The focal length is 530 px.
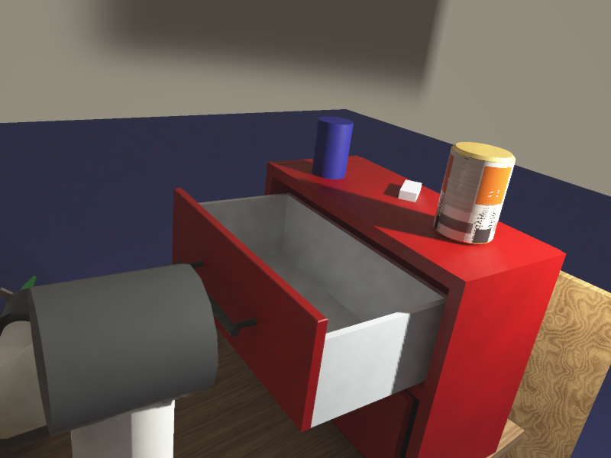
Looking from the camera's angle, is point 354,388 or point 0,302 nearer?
point 354,388

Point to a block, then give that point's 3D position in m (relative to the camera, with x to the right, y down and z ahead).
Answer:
(410, 191), at (0.151, -0.054, 0.757)

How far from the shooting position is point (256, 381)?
0.856 m

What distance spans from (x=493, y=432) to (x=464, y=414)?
0.112 metres

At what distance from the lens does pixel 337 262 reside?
2.509 feet

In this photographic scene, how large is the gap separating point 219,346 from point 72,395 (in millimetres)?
626

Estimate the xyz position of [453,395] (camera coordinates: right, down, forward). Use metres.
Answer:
(0.177, 0.199, 0.629)

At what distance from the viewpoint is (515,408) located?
1143mm

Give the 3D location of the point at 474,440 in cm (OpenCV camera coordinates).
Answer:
(23.1, 28.9, 71.8)

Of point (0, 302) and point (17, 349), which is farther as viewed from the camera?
point (0, 302)

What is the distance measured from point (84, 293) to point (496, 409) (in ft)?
1.938

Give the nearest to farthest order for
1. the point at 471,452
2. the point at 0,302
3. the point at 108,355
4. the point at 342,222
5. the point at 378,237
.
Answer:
the point at 108,355, the point at 378,237, the point at 471,452, the point at 342,222, the point at 0,302

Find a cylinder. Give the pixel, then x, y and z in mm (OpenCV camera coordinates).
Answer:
[331,147], at (39, -122, 787)

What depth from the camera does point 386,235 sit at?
25.10 inches

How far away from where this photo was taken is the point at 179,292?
0.357 meters

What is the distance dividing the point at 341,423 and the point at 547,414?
1.869 feet

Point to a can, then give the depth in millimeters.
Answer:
[473, 192], 606 millimeters

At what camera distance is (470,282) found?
1.801 feet

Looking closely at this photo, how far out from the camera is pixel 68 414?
317 mm

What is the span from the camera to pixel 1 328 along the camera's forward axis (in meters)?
0.739
